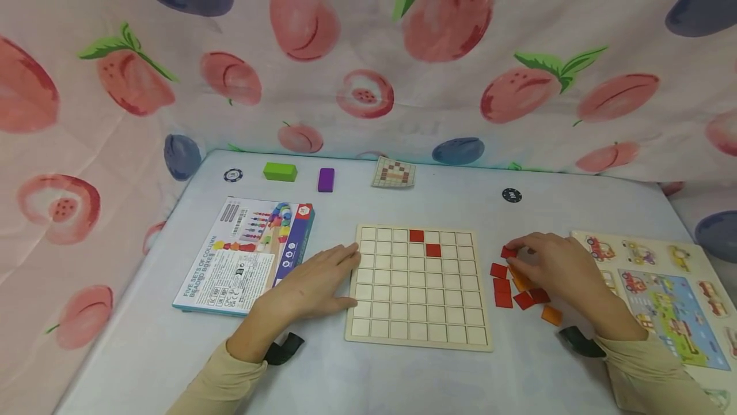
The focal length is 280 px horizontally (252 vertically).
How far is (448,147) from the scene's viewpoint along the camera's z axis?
559 mm

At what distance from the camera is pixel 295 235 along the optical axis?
0.484 m

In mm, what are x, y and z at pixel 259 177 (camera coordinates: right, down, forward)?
(-234, -76, 602)

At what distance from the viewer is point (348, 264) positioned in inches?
17.73

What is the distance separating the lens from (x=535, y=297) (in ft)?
1.484

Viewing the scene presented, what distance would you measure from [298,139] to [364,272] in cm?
32.5

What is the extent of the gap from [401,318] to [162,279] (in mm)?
407

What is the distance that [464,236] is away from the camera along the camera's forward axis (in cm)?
51.5

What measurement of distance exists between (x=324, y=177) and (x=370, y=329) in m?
0.336

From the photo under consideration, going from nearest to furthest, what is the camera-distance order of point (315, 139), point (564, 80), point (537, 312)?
point (564, 80), point (537, 312), point (315, 139)

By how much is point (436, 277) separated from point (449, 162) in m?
0.286

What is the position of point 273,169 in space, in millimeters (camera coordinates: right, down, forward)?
(-195, -91, 576)

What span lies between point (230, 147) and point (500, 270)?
2.058 ft

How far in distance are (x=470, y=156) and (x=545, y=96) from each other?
181 millimetres

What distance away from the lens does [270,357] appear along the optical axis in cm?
35.1

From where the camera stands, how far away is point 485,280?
0.470 metres

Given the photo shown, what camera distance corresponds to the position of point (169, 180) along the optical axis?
0.520m

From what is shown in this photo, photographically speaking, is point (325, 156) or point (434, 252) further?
point (325, 156)

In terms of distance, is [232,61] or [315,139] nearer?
[232,61]

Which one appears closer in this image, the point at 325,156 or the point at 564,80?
the point at 564,80

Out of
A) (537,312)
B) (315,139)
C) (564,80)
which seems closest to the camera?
(564,80)

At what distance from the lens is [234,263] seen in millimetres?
453

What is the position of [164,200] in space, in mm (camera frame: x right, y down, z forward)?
(-378, -18, 517)
